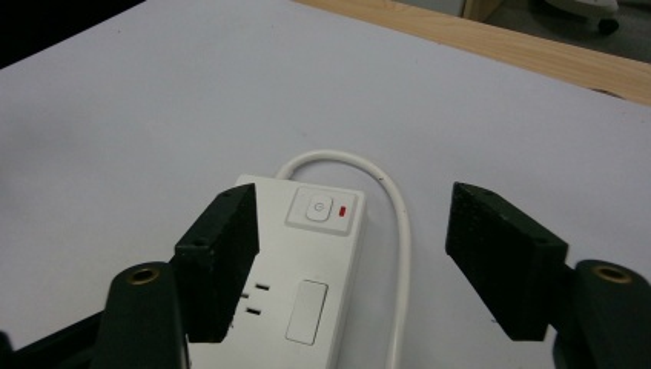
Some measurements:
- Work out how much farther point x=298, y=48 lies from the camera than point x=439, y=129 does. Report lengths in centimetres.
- around 10 centimeters
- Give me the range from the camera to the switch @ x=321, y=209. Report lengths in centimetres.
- around 19 centimeters
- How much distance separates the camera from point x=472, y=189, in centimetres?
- around 9 centimeters
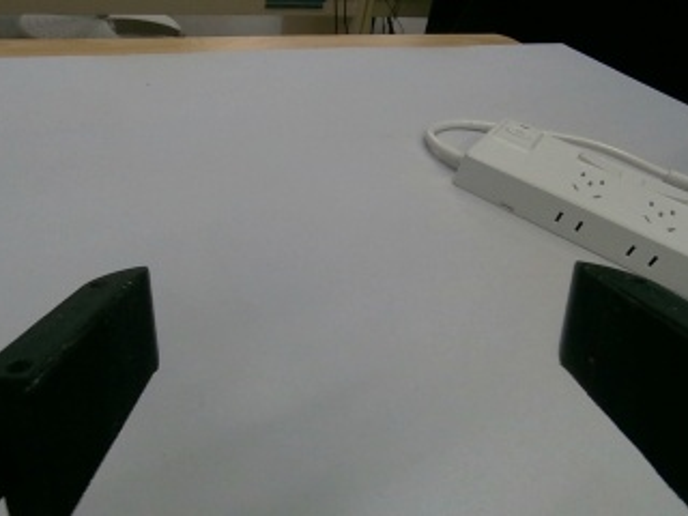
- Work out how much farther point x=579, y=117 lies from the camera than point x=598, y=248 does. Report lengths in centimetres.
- around 18 centimeters
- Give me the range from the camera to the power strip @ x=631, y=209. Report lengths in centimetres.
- around 30 centimeters
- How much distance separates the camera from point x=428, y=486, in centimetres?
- around 17 centimeters
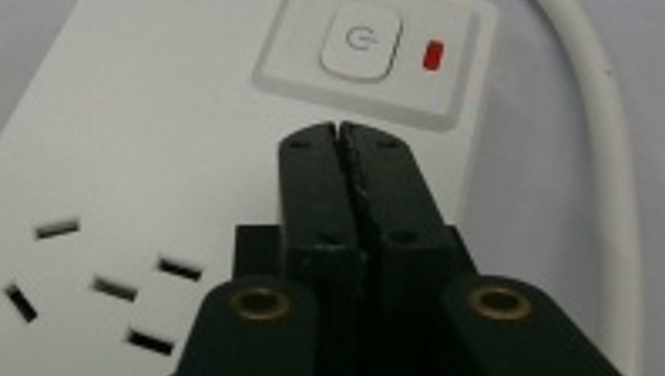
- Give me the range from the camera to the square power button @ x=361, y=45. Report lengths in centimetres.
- around 14 centimeters
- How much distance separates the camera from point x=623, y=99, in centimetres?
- around 16 centimeters
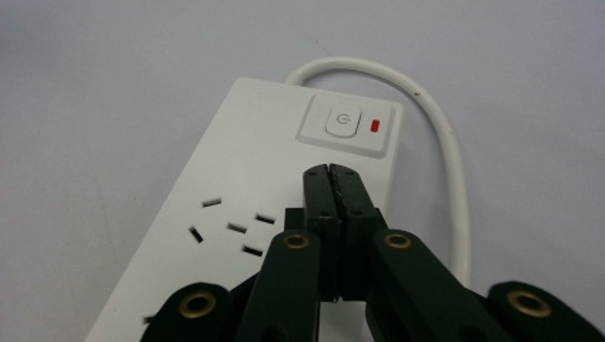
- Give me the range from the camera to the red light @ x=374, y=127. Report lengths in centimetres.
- around 13 centimeters
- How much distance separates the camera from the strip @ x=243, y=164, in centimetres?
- around 13 centimeters
